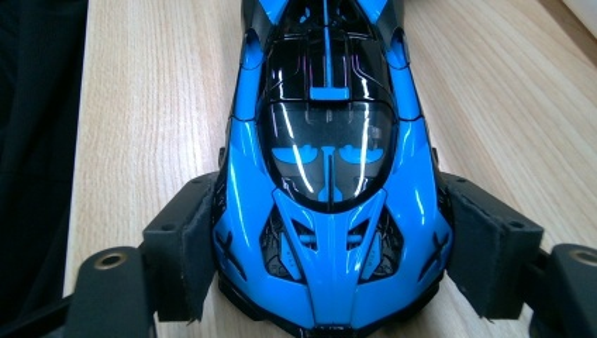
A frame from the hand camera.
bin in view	no
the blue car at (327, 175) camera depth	7.5 cm
